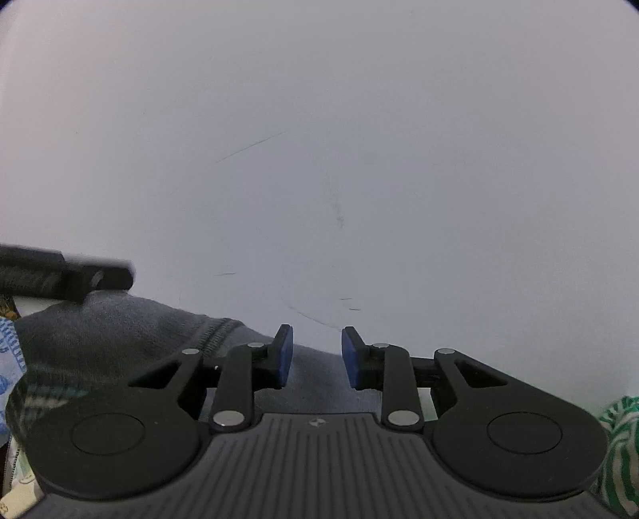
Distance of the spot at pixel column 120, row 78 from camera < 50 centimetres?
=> Yes.
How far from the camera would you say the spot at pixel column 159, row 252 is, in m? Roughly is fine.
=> 0.24 metres.
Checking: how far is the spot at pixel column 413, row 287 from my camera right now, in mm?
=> 201 millimetres.
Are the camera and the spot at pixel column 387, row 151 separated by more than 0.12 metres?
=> Yes.
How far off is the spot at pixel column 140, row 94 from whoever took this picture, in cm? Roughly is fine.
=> 20 centimetres.
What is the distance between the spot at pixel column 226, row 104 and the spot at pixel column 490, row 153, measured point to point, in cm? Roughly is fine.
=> 19 centimetres.
